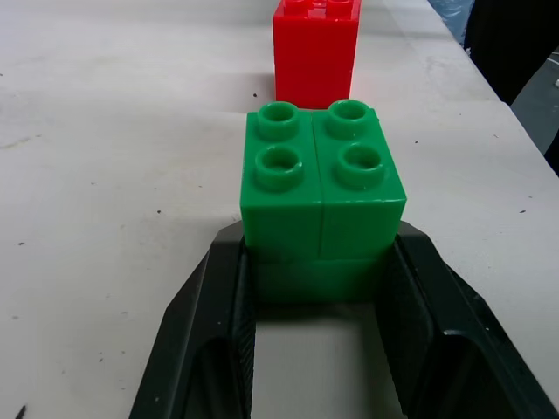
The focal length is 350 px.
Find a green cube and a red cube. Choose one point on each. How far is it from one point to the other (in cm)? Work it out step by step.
Green cube: pixel (280, 189), depth ≈ 7.1 cm
Red cube: pixel (315, 30), depth ≈ 12.1 cm
Gap in the image plane ≈ 6.1 cm
Depth gap = 12.1 − 7.1 = 5.0 cm
Straight-line distance = √(gap in the image plane² + depth gap²) = √(6.1² + 5.0²) = 7.9 cm
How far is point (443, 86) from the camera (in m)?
0.162
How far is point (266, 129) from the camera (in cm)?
8.2
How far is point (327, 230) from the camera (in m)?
0.073
